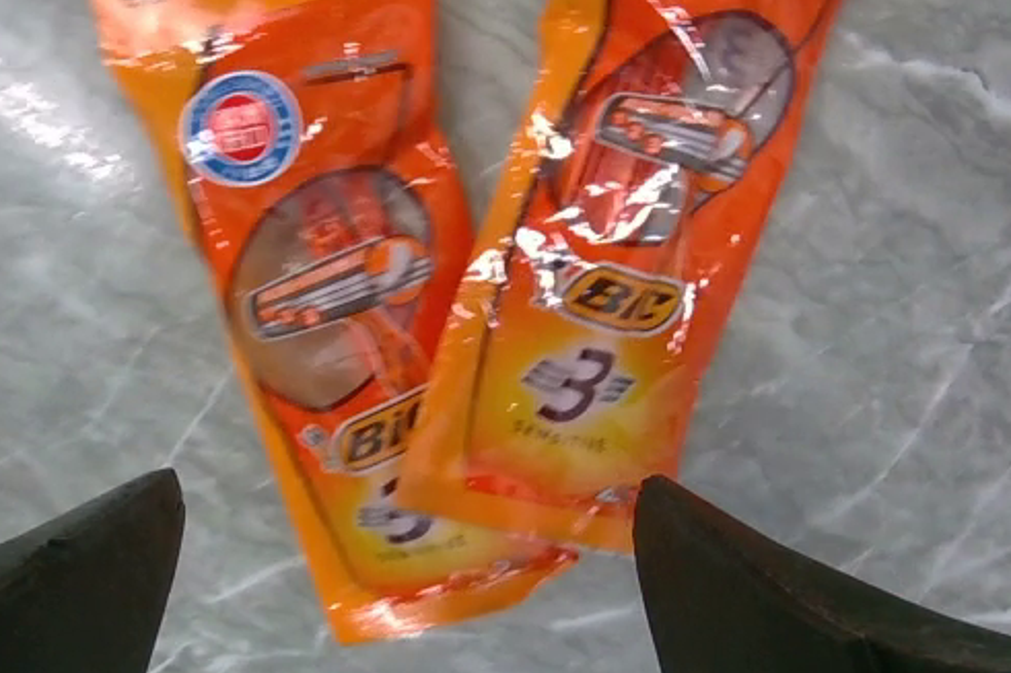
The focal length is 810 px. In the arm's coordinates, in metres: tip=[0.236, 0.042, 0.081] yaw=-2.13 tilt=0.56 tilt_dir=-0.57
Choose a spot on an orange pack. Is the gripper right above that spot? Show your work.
Orange pack: at (690, 13)
Where the gripper would land: (407, 406)
Offset right in the picture ~ 0.060 m
Offset up in the picture ~ 0.086 m
Picture right, in the arm's axes = (cos(yaw), sin(yaw)) = (cos(-2.13), sin(-2.13)) = (-0.531, -0.848)
Picture up, in the arm's axes = (-sin(yaw), cos(yaw)) = (0.848, -0.531)
Move = offset right * picture right + offset up * picture up = 0.060 * (-0.531, -0.848) + 0.086 * (0.848, -0.531) = (0.041, -0.097) m
Goal = tip + move = (0.236, 0.042) + (0.041, -0.097) = (0.277, -0.055) m
Length of the move = sqrt(0.041**2 + (-0.097)**2) = 0.105 m
Lined up (within 0.02 m)? 0.105 >= 0.02, so no
